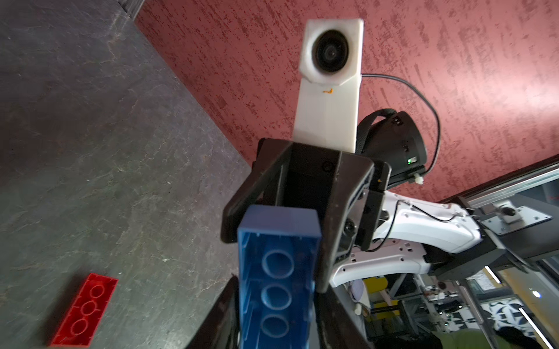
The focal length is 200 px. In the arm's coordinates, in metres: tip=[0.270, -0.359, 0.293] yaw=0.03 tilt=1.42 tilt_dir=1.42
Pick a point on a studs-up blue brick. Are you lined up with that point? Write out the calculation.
Studs-up blue brick: pixel (278, 233)
Going straight down, the gripper lands at: (277, 283)
Error right in the image ≈ -0.028 m
Error up in the image ≈ 0.001 m
Image right, in the arm's axes = (cos(yaw), sin(yaw)) = (cos(0.03), sin(0.03)) = (1.000, 0.030)
Image up, in the arm's axes = (-sin(yaw), cos(yaw)) = (-0.030, 1.000)
Move = error right × image right + error up × image up = -0.028 × (1.000, 0.030) + 0.001 × (-0.030, 1.000) = (-0.028, 0.000) m
New position = tip + move = (0.270, -0.359) + (-0.028, 0.000) = (0.242, -0.359) m
Distance to move = √((-0.028)² + 0.000²) = 0.028 m
Lined up (within 0.02 m)? 0.028 ≥ 0.02, so no
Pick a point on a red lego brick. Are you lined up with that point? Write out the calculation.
Red lego brick: pixel (74, 335)
Going straight down, the gripper lands at: (277, 283)
Error right in the image ≈ -0.023 m
Error up in the image ≈ 0.014 m (measured parallel to the ground, though from here the point appears below the landing spot)
Image right, in the arm's axes = (cos(yaw), sin(yaw)) = (cos(0.03), sin(0.03)) = (1.000, 0.030)
Image up, in the arm's axes = (-sin(yaw), cos(yaw)) = (-0.030, 1.000)
Move = error right × image right + error up × image up = -0.023 × (1.000, 0.030) + 0.014 × (-0.030, 1.000) = (-0.023, 0.013) m
New position = tip + move = (0.270, -0.359) + (-0.023, 0.013) = (0.247, -0.346) m
Distance to move = √((-0.023)² + 0.013²) = 0.026 m
Lined up (within 0.02 m)? 0.026 ≥ 0.02, so no
